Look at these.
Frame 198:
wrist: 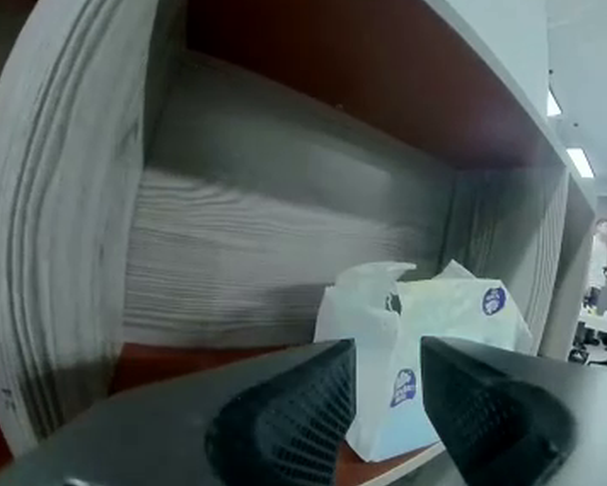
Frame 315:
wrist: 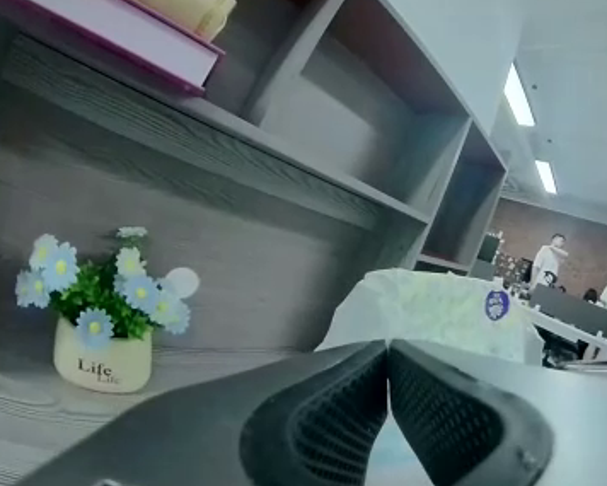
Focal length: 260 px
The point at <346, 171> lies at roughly 44.6 cm from the camera.
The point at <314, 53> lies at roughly 34.0 cm from the camera.
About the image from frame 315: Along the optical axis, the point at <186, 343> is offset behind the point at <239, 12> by 14.6 cm.
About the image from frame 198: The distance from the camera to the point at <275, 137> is 18.9 cm.
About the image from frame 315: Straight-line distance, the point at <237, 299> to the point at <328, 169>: 27.3 cm.
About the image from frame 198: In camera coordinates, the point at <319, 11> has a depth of 9.3 cm.
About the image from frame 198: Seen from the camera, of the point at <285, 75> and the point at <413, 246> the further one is the point at <413, 246>.
